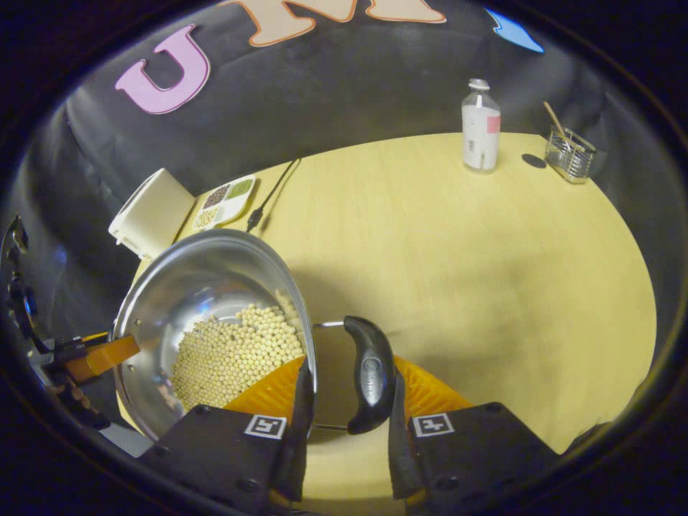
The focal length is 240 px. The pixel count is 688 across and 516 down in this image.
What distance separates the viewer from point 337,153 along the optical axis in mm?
457

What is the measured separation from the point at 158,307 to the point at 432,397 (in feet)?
0.931

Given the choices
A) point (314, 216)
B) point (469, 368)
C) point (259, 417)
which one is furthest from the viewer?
point (314, 216)

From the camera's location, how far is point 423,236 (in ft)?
0.917

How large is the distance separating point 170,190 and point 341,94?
45.9cm

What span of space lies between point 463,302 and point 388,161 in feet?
1.034

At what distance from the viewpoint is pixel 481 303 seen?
8.28 inches

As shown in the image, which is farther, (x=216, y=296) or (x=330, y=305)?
(x=330, y=305)

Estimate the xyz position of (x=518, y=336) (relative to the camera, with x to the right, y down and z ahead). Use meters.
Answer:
(0.181, 0.091, 0.175)

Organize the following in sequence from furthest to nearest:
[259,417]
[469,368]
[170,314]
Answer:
[170,314] → [469,368] → [259,417]

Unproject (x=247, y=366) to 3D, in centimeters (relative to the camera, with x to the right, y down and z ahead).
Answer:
(-8.8, 11.1, 17.4)

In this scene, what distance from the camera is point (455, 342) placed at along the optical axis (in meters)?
0.197

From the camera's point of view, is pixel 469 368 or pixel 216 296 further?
pixel 216 296

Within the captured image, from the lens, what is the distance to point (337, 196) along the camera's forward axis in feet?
1.213

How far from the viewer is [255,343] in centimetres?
18.8

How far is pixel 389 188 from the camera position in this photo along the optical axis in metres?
0.349

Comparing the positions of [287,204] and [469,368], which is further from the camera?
[287,204]

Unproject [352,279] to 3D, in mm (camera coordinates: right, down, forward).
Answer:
(10, 30, 274)

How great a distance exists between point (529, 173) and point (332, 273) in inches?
15.82

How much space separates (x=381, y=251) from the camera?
0.285 meters

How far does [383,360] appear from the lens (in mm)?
103

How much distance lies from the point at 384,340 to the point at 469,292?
0.517 ft

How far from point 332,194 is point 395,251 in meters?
0.171
